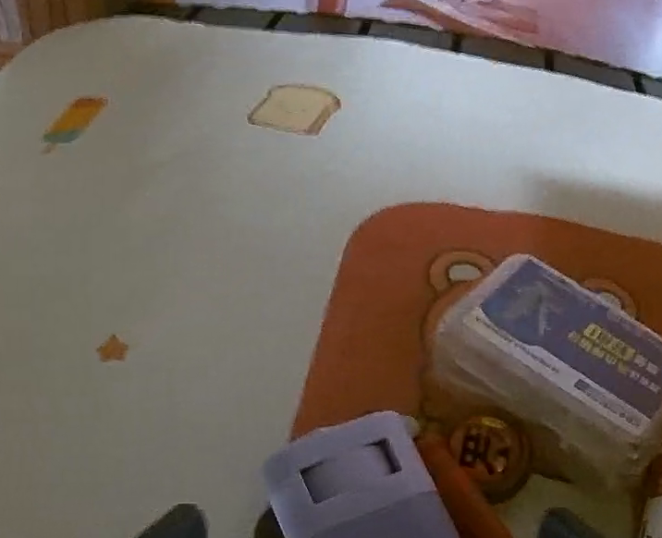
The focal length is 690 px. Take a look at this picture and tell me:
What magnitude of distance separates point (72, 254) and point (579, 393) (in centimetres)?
20.5

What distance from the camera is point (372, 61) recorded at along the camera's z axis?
40.2 centimetres

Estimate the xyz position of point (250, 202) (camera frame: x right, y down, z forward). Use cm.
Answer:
(-3.5, -2.9, 30.2)

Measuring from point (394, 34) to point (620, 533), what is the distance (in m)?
0.358

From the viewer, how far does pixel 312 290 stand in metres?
0.264

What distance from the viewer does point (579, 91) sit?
39.5 centimetres

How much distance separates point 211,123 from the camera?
1.143ft

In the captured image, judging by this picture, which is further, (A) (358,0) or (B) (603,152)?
(A) (358,0)

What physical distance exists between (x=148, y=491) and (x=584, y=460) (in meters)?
0.134

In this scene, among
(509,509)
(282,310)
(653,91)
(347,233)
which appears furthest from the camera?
(653,91)

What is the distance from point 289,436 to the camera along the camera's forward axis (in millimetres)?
216

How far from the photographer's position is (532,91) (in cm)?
38.8

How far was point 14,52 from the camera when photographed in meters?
0.552

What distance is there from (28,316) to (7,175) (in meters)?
0.105

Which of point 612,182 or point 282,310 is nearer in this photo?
point 282,310

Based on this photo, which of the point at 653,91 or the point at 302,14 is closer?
the point at 653,91

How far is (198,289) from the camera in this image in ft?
0.863

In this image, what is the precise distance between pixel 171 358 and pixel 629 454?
0.155 m

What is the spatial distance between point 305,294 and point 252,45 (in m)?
0.217

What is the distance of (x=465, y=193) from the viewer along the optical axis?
1.020ft

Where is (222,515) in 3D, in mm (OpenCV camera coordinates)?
(-33, 72, 195)

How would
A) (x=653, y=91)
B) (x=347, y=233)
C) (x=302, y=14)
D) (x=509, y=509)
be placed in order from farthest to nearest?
1. (x=302, y=14)
2. (x=653, y=91)
3. (x=347, y=233)
4. (x=509, y=509)

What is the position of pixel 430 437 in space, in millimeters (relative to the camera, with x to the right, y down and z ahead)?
(31, 52, 208)
